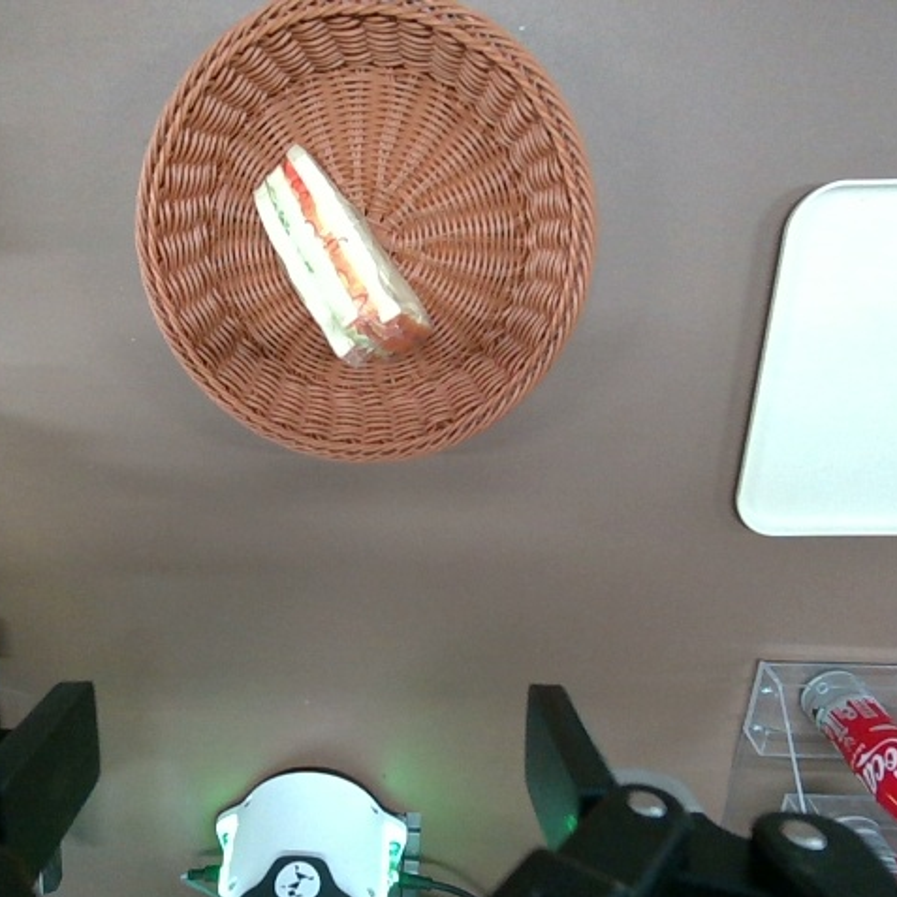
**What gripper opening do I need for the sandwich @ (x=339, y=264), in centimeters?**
The sandwich @ (x=339, y=264) has a width of 5.6 cm.

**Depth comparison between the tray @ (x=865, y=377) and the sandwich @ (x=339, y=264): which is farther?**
Checking the tray @ (x=865, y=377) against the sandwich @ (x=339, y=264), the farther from the camera turns out to be the tray.

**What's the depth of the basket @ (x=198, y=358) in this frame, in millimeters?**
The distance between the lens and the basket @ (x=198, y=358) is 503 mm.

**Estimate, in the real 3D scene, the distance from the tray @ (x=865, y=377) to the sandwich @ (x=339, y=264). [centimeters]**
The tray @ (x=865, y=377) and the sandwich @ (x=339, y=264) sit about 40.6 cm from each other.

